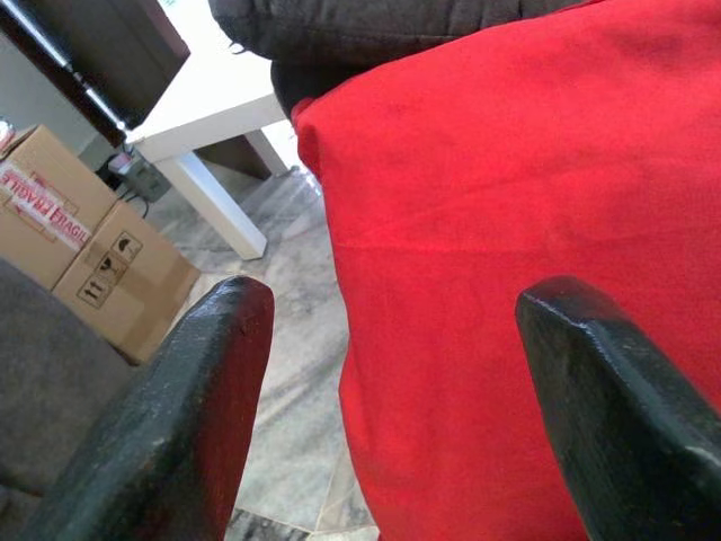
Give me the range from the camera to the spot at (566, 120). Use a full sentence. The distance from the camera to the spot at (566, 120) is 0.232 meters.
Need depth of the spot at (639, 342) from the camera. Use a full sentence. The spot at (639, 342) appears at a camera distance of 0.068 meters.
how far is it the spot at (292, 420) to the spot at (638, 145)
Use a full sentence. The actual distance between the spot at (292, 420) and the spot at (638, 145) is close to 0.651 meters.
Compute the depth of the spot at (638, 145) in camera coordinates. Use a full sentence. Looking through the camera, the spot at (638, 145) is about 0.213 meters away.
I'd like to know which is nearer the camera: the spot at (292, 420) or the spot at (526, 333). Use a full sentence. Of the spot at (292, 420) and the spot at (526, 333), the lower depth value goes to the spot at (526, 333).
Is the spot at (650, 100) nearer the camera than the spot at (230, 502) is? no
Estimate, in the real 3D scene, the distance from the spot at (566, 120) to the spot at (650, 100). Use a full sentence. The estimated distance from the spot at (650, 100) to the spot at (566, 120) is 0.037 meters.
